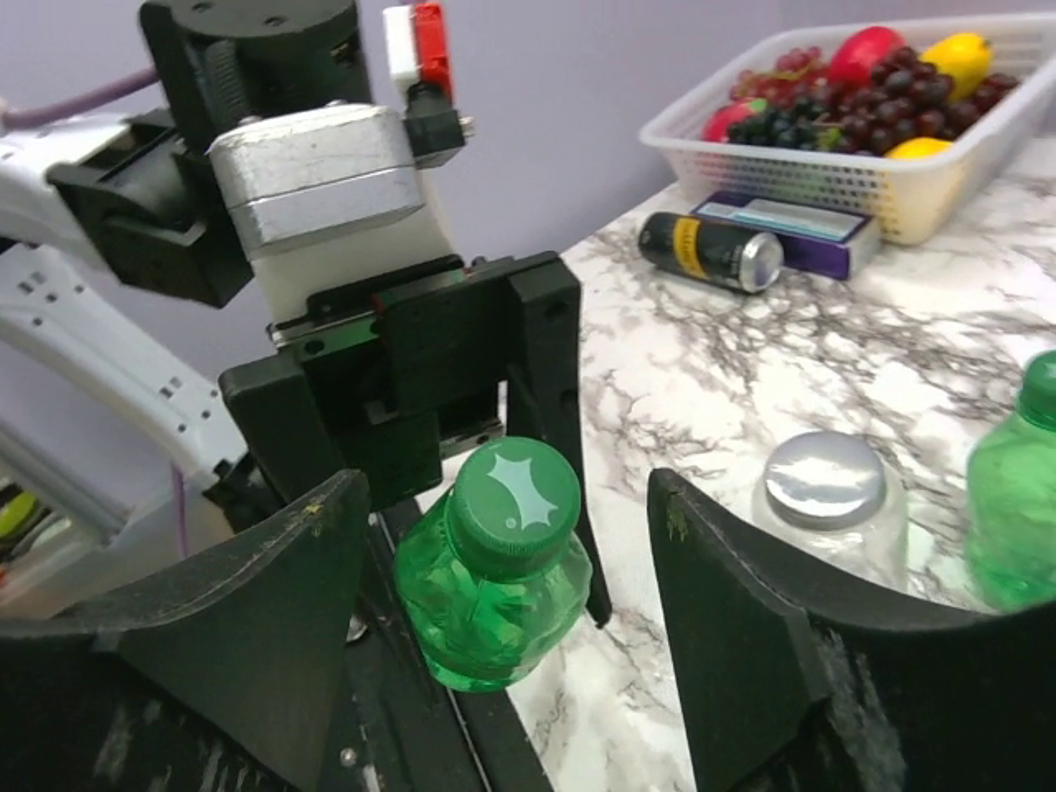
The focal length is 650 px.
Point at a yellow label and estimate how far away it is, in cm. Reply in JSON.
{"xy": [687, 226], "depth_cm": 64.1}
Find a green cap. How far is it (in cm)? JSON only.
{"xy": [515, 499], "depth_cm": 14.7}
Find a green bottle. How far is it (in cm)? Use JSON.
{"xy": [492, 568], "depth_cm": 14.9}
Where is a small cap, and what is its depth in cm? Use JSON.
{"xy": [822, 477], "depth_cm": 30.3}
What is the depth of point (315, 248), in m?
0.177
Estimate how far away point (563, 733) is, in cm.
39.4
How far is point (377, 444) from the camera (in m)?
0.226
